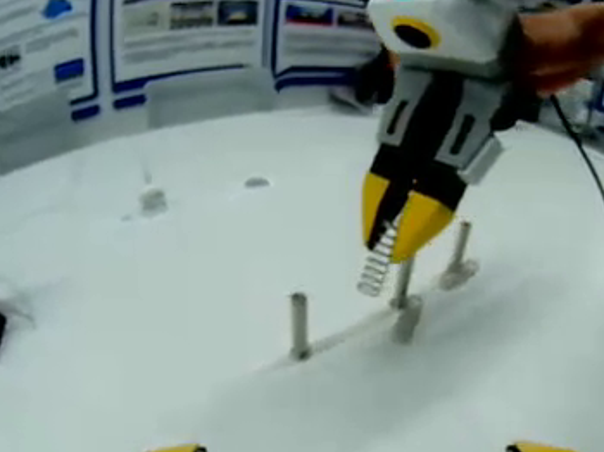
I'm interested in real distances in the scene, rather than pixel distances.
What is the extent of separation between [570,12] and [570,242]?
0.399 meters

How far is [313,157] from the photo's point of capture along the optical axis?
2.344 ft

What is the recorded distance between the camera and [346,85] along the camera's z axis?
2641mm

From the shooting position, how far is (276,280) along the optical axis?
0.361 meters

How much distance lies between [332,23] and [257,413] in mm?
2631

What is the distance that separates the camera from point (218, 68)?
209.1cm

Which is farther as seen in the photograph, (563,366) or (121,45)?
(121,45)

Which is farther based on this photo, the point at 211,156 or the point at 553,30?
the point at 211,156

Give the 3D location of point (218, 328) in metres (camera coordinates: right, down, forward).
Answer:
(-0.073, 0.086, 0.300)

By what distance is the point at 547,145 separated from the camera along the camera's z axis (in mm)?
1112

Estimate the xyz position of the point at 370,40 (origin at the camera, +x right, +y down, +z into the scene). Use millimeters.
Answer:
(472, -1450, 2544)

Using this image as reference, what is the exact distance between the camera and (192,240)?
1.406ft

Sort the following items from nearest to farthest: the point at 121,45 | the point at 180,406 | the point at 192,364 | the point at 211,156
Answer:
1. the point at 180,406
2. the point at 192,364
3. the point at 211,156
4. the point at 121,45

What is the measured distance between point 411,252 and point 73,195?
613 millimetres

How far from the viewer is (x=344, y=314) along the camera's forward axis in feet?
1.039

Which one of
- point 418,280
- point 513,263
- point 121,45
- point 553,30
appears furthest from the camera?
point 121,45

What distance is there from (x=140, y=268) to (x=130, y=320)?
8.5cm

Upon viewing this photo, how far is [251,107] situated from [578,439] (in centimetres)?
119.3

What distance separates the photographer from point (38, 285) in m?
0.349

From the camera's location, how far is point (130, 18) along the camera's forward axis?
5.414ft

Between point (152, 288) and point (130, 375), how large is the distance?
0.111m

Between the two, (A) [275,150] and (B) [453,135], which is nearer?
(B) [453,135]

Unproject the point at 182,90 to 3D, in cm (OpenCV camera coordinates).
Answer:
(-36.9, -41.6, 102.2)
